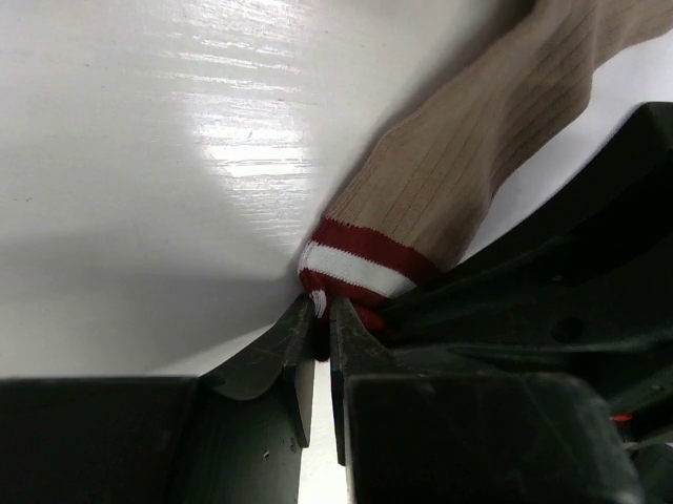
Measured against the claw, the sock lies right.
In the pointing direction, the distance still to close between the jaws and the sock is 28 millimetres.
